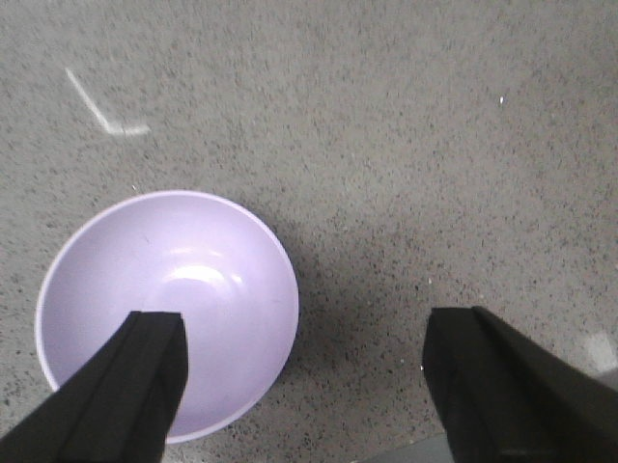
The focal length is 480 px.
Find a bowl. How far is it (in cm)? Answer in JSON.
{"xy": [187, 253], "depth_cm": 30.0}
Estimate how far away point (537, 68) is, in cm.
42.7
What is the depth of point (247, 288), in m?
0.293
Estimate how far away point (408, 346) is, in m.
0.319
